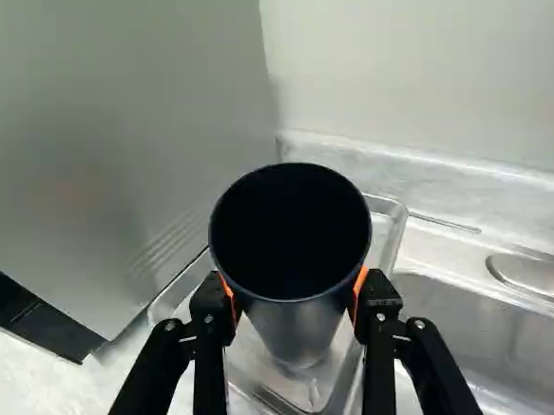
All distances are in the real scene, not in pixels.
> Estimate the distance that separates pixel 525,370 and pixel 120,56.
Estimated: 57.6 centimeters.
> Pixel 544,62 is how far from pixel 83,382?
I get 61.0 centimeters.
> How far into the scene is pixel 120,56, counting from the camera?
It's about 18.8 centimeters away.
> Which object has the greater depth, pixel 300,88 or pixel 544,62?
Pixel 300,88, by depth.
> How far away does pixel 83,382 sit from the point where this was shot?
Pixel 83,382 sits about 24.3 centimeters away.
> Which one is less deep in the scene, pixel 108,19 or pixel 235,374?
That would be pixel 108,19.
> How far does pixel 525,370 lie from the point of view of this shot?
That's 26.4 centimeters.
